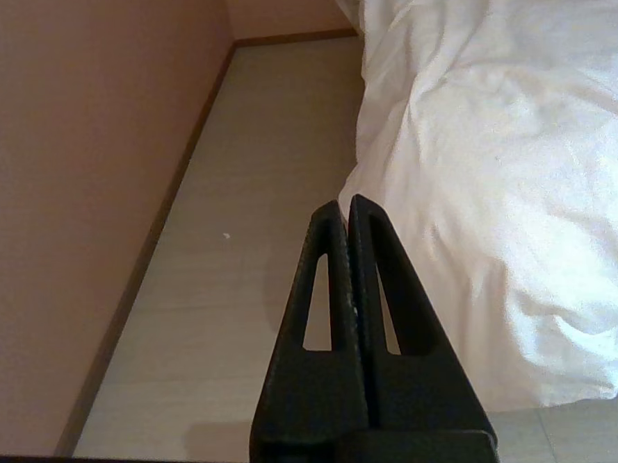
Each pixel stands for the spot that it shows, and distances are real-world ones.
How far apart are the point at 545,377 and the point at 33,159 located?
832 mm

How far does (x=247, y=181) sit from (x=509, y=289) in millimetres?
1029

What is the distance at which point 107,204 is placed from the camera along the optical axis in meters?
1.000

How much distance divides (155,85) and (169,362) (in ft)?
2.578

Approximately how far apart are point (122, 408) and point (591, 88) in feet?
3.016

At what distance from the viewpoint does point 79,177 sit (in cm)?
90.2

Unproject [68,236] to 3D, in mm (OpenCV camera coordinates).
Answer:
(-458, 10, 855)

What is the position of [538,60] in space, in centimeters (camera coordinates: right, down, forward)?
(25.6, -19.1, 50.1)

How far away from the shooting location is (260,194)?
1330mm

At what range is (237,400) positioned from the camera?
33.68 inches

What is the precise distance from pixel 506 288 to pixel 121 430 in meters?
0.746

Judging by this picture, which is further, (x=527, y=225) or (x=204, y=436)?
(x=204, y=436)

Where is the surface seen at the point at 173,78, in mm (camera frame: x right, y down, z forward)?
(-425, -483, 1417)

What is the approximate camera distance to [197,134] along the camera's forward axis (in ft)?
5.300

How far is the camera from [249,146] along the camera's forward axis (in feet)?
5.020

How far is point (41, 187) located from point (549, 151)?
2.588ft

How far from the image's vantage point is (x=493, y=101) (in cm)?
49.7

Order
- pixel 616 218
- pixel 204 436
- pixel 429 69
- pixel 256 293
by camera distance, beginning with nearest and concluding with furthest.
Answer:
pixel 616 218, pixel 429 69, pixel 204 436, pixel 256 293

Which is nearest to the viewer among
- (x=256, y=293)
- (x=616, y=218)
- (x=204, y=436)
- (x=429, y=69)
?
(x=616, y=218)

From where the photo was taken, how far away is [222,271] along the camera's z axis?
3.664ft

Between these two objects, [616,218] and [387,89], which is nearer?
[616,218]

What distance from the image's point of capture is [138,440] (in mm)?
824

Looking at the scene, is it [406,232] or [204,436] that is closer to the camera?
[406,232]
